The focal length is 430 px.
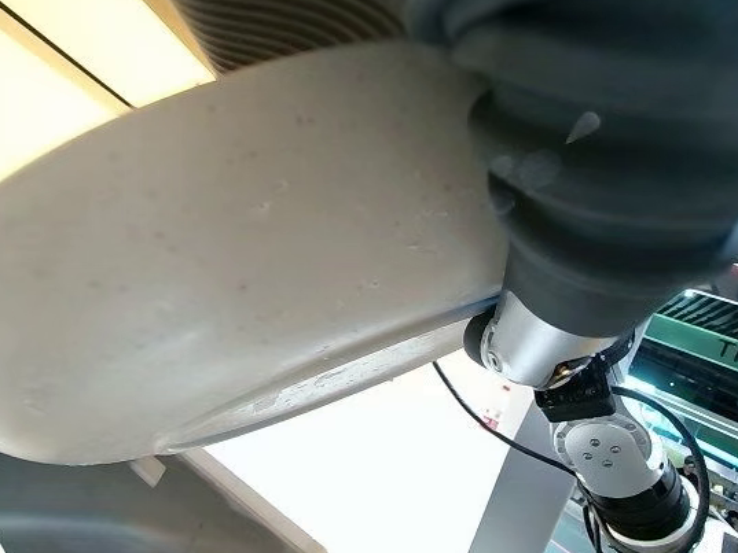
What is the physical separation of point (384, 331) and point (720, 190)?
5.0 cm

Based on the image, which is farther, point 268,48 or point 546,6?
point 268,48

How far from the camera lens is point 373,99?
2.05 inches

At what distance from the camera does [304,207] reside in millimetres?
55

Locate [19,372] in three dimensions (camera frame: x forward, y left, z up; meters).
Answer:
(0.059, 0.046, -0.013)

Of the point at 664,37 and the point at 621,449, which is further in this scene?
the point at 621,449

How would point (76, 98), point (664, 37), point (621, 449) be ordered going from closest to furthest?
point (664, 37) < point (621, 449) < point (76, 98)

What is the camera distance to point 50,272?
53mm

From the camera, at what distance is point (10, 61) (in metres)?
0.396

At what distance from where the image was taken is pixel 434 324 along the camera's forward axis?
0.082m

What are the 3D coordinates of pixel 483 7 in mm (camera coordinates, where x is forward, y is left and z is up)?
(43, -11, 26)

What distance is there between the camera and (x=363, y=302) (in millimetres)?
64

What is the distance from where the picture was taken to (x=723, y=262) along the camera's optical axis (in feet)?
0.187

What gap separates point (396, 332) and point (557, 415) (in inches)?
9.73

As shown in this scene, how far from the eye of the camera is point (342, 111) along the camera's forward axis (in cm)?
5.2

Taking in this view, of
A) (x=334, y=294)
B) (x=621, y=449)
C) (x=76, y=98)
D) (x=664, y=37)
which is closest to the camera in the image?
(x=664, y=37)

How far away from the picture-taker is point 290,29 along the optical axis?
2.47 inches

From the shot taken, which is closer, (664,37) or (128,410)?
(664,37)

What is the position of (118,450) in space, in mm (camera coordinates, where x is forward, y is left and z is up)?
(97, 56, -39)

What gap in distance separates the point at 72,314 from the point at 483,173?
0.055m

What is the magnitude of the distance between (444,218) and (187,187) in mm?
33

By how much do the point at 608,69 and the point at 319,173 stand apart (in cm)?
3.2

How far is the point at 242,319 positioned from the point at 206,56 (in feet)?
0.144
